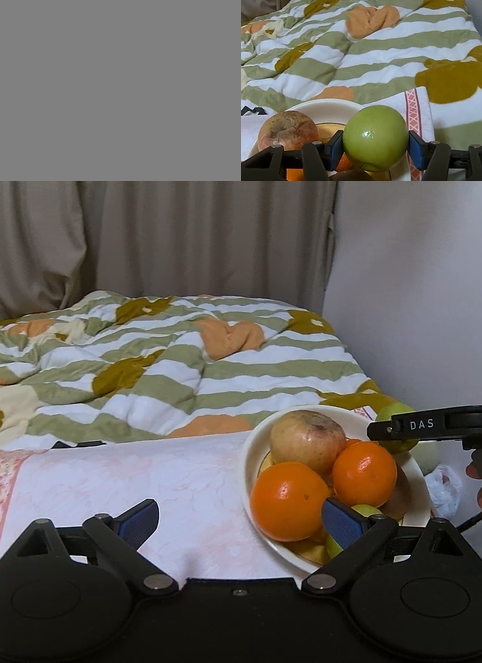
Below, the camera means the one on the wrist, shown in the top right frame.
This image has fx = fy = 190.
* **the smooth round green apple at (376, 139) width (real):** 4.7 cm
* **camera range to the striped quilt at (347, 43):** 67.0 cm
* **camera-to-smooth round green apple at (376, 139) distance:** 11.4 cm
